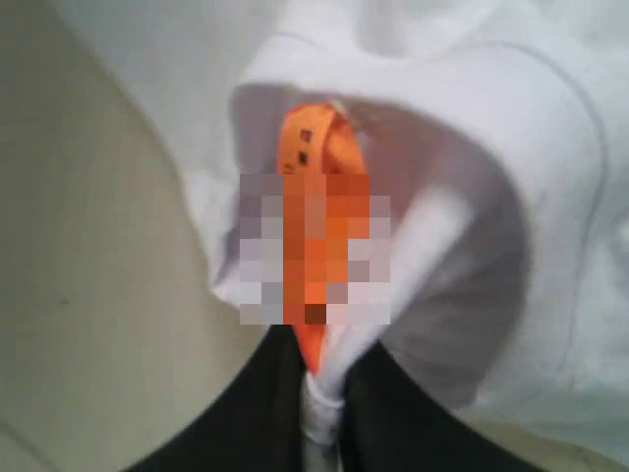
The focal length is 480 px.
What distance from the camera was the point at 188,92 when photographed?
22.1cm

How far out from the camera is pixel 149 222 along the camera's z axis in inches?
10.23

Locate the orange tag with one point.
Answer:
(314, 226)

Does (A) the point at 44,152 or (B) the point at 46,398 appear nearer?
(A) the point at 44,152

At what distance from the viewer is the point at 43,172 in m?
0.291

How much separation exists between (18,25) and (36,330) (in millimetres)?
209

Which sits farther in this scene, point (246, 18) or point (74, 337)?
point (74, 337)

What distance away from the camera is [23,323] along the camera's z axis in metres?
0.357

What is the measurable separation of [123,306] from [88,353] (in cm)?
6.1

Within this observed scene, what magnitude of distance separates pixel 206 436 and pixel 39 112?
0.871 ft

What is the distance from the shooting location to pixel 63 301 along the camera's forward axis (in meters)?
0.324

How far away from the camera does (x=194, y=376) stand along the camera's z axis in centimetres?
28.0

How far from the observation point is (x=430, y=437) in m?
0.065

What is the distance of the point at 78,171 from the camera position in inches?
10.84

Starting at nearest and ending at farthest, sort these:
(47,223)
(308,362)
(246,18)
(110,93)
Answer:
1. (308,362)
2. (246,18)
3. (110,93)
4. (47,223)

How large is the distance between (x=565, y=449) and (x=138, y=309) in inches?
8.90

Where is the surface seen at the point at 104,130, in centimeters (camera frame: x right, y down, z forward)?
(-10.9, -4.4, 25.4)

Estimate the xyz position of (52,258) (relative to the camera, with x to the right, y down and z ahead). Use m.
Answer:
(-0.168, 0.028, 0.314)
